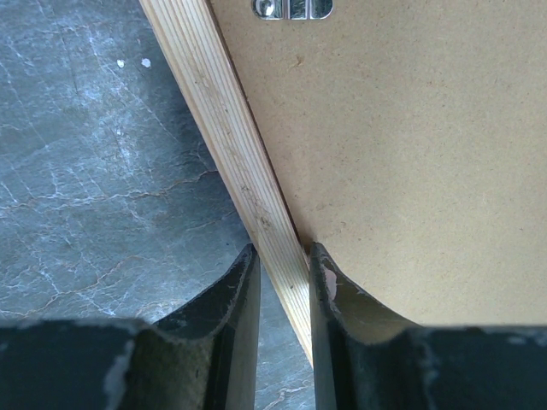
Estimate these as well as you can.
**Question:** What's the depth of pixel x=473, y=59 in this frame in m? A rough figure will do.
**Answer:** It's about 0.13 meters away.

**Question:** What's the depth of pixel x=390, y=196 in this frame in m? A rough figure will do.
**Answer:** It's about 0.15 meters away.

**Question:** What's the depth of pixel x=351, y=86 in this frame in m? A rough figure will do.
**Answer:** It's about 0.13 meters away.

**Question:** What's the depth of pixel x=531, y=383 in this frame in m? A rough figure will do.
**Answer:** It's about 0.03 meters away.

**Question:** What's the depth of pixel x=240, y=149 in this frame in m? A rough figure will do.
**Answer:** It's about 0.12 meters away.

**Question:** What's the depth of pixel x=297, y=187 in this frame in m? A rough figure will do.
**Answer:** It's about 0.15 meters away.

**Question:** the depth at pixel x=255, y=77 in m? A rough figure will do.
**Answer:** That's 0.12 meters.

